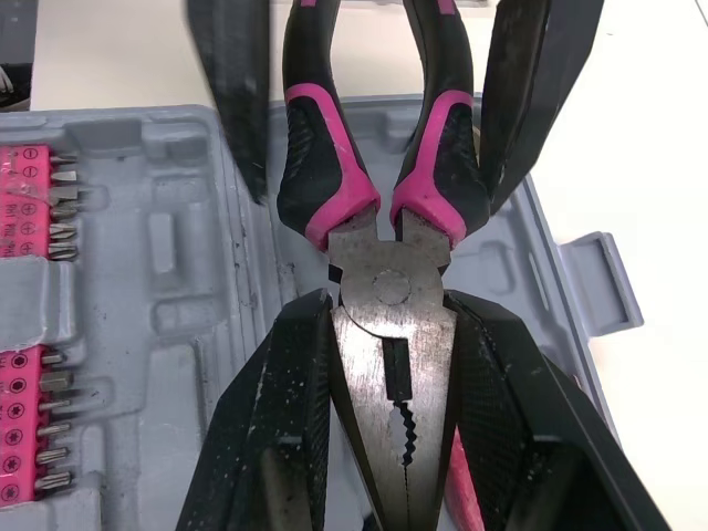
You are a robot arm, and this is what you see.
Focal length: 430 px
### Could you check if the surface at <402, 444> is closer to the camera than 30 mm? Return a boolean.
False

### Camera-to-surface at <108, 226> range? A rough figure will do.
167 mm

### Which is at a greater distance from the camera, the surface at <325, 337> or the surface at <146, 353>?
The surface at <146, 353>

